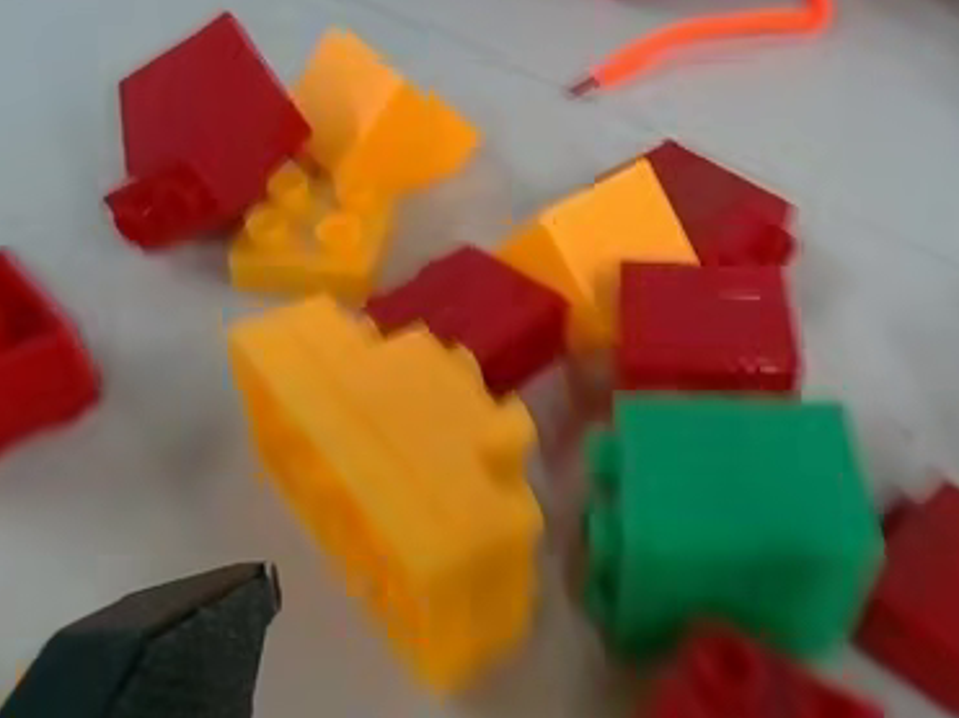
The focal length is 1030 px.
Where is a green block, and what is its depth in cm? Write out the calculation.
Pixel: (730, 517)
Endpoints: (582, 528), (880, 528)
Size in pixels = 880 - 582 = 298 px
True size: about 4.7 cm
Distance from the camera = focal length * true size / size in pixels = 1030 * 4.7 / 298 = 16.2 cm
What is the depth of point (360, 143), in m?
0.231
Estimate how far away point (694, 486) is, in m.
0.159
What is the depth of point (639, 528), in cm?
15.3
